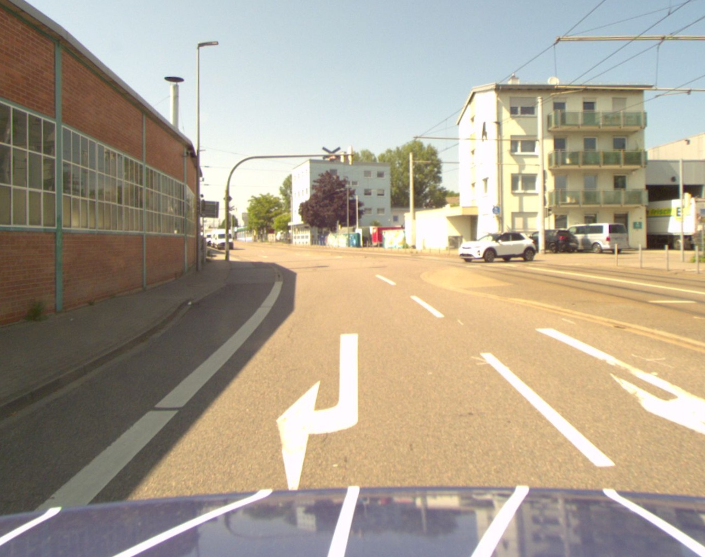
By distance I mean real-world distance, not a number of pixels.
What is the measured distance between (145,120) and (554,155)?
2879 cm

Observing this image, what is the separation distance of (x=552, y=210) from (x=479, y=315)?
94.0 ft

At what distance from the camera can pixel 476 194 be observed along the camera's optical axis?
133 ft

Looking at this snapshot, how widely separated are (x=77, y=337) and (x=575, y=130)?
35.6 meters

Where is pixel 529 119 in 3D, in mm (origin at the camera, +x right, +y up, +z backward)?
(12766, 11480, -34916)

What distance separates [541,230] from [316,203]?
47522 mm

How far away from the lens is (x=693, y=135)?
36.7 metres

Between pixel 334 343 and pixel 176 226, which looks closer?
pixel 334 343

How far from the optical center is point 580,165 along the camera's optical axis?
3407 centimetres

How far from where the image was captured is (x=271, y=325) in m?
9.61

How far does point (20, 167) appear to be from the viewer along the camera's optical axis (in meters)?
9.26

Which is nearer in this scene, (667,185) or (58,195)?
(58,195)

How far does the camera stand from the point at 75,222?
31.7 ft

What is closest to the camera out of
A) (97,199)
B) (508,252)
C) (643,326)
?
(643,326)

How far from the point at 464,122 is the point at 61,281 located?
39830mm

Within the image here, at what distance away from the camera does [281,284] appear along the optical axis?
1716 centimetres

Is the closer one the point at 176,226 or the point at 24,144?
the point at 24,144

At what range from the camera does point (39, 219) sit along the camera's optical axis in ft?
28.3

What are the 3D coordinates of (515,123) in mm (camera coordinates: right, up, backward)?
(11742, 11149, -34858)

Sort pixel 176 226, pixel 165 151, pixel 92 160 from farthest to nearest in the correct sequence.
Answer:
pixel 176 226 → pixel 165 151 → pixel 92 160

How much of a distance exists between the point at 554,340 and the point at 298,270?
17.1m

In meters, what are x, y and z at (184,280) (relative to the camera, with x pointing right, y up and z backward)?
(-6.08, -0.02, -18.20)

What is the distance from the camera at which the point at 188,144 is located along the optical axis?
18.7 metres
